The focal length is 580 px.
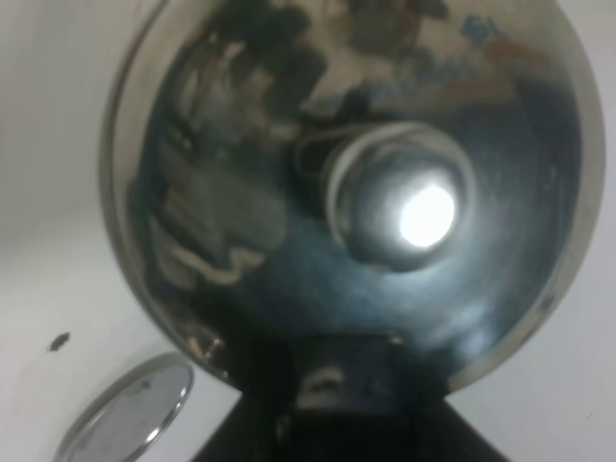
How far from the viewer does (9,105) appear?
0.16 m

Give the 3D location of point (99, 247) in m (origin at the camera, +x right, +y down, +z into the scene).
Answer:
(-0.081, 0.006, 0.228)

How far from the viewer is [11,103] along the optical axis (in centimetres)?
16.0

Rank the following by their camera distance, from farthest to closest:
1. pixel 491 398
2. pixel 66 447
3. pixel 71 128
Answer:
pixel 491 398 → pixel 66 447 → pixel 71 128

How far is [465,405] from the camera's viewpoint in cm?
53.7

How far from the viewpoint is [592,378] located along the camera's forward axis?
1.596 ft

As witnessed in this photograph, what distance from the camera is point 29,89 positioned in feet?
0.53

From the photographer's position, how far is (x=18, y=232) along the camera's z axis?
0.19 metres

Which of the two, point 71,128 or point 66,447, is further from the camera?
point 66,447

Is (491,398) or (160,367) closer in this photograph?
(160,367)

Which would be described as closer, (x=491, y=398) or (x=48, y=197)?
(x=48, y=197)

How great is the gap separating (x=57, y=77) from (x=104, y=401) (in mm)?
196

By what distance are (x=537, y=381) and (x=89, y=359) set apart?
0.38 m

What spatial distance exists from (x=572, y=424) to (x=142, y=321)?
0.39 metres

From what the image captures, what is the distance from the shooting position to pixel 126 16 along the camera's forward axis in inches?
6.84

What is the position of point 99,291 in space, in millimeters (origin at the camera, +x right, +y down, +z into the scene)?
(-87, 25, 245)

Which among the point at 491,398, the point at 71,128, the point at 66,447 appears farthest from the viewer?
the point at 491,398

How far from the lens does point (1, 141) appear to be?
0.17 meters

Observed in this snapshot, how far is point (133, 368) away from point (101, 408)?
2.5 cm

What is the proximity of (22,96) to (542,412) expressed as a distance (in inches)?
19.05

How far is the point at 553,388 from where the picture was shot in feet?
1.63

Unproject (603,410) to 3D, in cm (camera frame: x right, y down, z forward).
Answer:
(24.4, 14.9, 49.3)

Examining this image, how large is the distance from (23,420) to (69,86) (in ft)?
0.53
